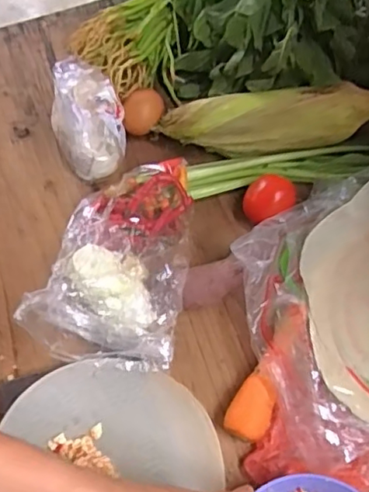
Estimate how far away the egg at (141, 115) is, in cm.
63.4
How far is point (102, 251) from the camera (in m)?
0.508
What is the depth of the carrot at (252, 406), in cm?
53.6
